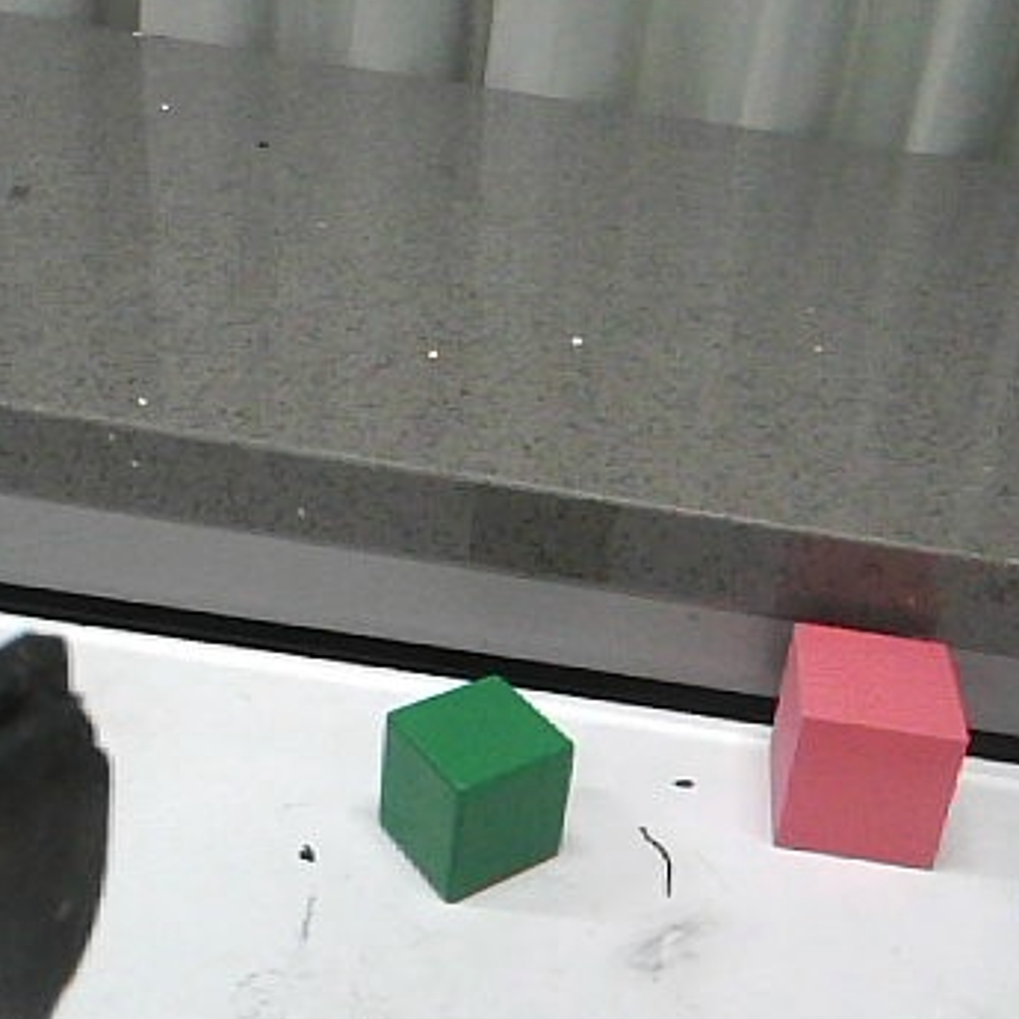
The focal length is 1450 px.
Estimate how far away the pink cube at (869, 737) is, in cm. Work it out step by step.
Real span ≈ 8.2 cm
Opposite edges: (851, 854), (886, 635)
Span in the image = √((886 - 851)² + (854 - 635)²) = 222 px
Distance from the camera = focal length · real span / span in the image = 1450 · 8.2 / 222 = 53.6 cm
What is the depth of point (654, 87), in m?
1.162
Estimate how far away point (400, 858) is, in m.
0.505
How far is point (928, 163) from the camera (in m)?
1.093
